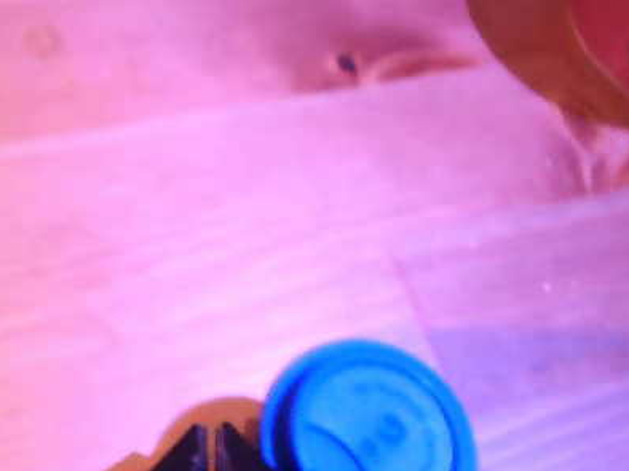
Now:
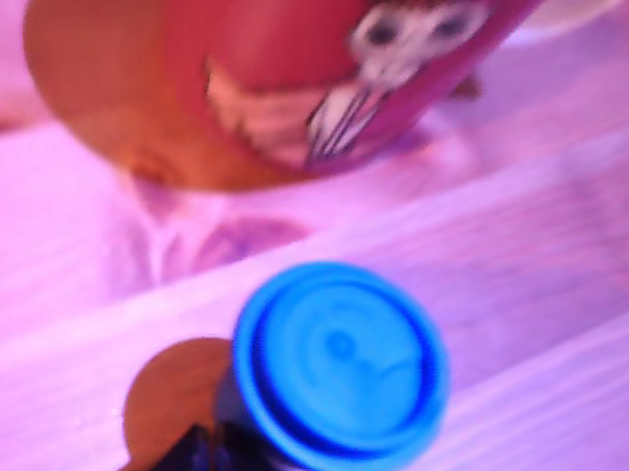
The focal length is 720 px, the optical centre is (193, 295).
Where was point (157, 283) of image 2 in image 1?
[589, 191]
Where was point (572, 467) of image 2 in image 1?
out of view
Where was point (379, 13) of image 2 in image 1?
out of view
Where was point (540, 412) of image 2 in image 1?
out of view
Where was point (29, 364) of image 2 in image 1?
[503, 239]
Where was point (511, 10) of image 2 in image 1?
out of view
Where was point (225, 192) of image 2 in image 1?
out of view
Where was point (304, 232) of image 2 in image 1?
out of view
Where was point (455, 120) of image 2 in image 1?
out of view
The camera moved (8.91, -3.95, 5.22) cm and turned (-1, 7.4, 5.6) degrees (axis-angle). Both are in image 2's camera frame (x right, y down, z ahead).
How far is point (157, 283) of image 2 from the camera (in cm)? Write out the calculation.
In image 1: (589, 191)
Lens distortion: small
Without the rotation = (589, 191) rotated by (1, -7.4, -5.6) degrees = (465, 153)
Parallax in x = 465 - 157 = 308 px
Pixels from centre = 465 - 193 = 272 px
Depth = (focal length * move right - pixels from centre * move ahead) / parallax = (720 * 8.91 - 272 * 5.22) / 308 = (6415.2 - 1419.84) / 308 = 4995.36 / 308 = 16.2 cm
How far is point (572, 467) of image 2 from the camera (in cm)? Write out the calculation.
In image 1: out of view, so can't triangulate
Depth by eye ~ 16.9 cm
